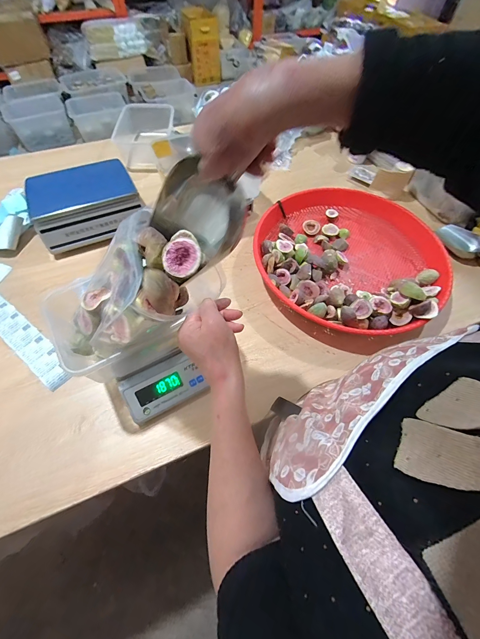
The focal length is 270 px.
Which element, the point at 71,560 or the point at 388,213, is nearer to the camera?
the point at 388,213

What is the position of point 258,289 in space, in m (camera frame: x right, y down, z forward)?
(0.049, -0.080, 0.737)

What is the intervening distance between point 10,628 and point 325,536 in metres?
1.348

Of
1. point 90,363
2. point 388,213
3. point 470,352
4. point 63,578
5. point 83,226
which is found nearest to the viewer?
point 470,352

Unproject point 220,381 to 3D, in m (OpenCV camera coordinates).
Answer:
(-0.021, 0.067, 0.295)

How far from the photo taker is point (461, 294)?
728 mm

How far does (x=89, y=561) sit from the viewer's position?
961 millimetres

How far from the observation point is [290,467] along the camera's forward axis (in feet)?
0.755

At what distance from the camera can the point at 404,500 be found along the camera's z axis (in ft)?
0.498

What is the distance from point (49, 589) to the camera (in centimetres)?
92.0

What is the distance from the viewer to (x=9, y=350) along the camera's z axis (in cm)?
61.3

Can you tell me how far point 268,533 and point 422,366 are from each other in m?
0.207

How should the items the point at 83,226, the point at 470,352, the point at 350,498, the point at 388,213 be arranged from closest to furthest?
the point at 350,498, the point at 470,352, the point at 83,226, the point at 388,213

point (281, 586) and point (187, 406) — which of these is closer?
point (281, 586)

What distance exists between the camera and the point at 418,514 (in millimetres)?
142

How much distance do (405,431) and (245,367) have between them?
0.440 meters

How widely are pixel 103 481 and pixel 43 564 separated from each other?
81.1 cm

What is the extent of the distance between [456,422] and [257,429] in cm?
41.4

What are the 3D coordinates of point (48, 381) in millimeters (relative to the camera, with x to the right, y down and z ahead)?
(-398, 129, 570)

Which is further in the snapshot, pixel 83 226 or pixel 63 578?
pixel 63 578

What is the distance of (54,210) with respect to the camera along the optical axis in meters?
0.722

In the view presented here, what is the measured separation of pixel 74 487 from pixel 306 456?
1.551 feet

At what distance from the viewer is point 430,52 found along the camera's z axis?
199 millimetres
